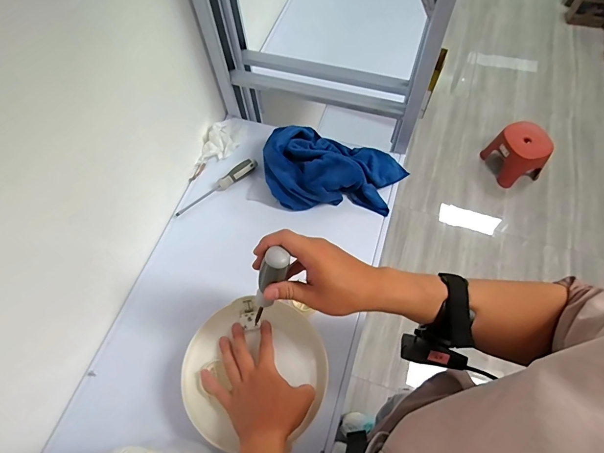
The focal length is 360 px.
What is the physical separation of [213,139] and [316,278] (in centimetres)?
48.1

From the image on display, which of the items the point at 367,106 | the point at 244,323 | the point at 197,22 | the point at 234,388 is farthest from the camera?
the point at 367,106

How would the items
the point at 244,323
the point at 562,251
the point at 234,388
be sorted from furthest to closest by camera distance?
the point at 562,251 → the point at 244,323 → the point at 234,388

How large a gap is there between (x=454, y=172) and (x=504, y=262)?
564 mm

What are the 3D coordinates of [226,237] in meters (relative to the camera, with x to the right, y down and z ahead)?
(-0.148, 0.021, 0.701)

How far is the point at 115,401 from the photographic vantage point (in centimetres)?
55.0

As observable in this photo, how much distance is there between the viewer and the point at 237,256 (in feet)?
2.289

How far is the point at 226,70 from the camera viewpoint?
714 millimetres

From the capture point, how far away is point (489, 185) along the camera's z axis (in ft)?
6.274

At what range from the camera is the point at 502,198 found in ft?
6.079

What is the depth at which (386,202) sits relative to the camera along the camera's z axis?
2.276 feet

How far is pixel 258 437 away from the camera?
1.353ft

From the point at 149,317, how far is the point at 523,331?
56.4 centimetres

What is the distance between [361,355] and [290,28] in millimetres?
1280

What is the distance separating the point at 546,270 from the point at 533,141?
2.062 feet

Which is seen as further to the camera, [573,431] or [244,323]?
[244,323]

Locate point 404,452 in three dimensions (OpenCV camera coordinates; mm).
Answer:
(92, 203, 321)

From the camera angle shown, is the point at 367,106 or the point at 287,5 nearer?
the point at 367,106

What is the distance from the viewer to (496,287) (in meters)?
0.401

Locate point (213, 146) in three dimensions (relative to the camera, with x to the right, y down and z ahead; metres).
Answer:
(-0.185, -0.168, 0.747)

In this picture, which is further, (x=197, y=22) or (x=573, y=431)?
(x=197, y=22)

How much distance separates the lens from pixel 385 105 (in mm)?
684

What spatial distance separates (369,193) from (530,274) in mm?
1395
